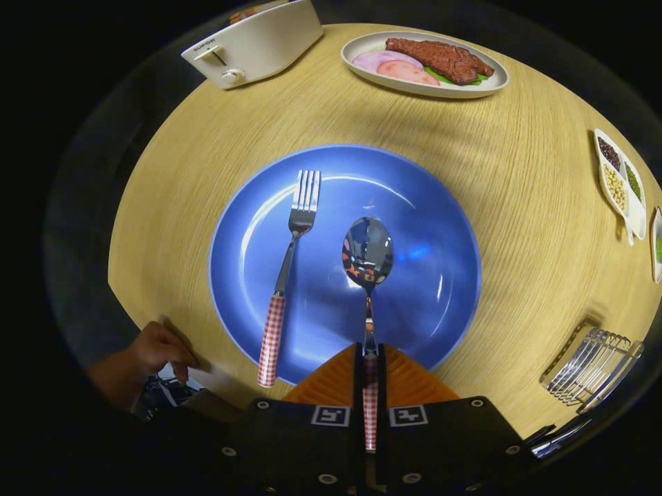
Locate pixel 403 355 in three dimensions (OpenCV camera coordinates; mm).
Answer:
(41, 74, 116)

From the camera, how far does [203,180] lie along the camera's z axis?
22.8 centimetres

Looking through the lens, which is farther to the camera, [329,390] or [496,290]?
[496,290]

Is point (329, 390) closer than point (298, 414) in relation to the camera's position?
No

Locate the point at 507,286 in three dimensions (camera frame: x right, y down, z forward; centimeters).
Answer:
(14.2, 3.5, 14.1)

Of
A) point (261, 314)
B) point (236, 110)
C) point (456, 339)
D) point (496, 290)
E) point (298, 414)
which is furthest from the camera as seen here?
point (236, 110)

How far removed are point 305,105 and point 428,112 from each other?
5.01 inches

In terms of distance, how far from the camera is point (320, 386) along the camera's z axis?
8.8 centimetres

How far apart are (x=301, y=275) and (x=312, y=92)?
227mm

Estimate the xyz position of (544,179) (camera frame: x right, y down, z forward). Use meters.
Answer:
(0.195, -0.080, 0.131)

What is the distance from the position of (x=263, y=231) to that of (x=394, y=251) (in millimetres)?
109

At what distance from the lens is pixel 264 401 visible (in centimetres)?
6.6

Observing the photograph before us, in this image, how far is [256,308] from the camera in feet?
0.618

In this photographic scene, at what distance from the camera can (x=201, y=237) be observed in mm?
223

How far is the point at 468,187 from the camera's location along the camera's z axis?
15.3cm

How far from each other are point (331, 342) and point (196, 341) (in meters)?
0.190

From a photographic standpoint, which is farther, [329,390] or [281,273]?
[281,273]

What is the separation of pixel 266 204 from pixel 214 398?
301mm

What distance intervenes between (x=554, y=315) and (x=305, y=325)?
0.767 feet

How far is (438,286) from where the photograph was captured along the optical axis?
0.148 metres

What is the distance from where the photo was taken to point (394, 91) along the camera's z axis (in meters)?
0.174

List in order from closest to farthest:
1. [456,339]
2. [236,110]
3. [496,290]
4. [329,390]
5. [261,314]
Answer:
[329,390] → [456,339] → [496,290] → [261,314] → [236,110]

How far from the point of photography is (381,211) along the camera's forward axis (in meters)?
0.163
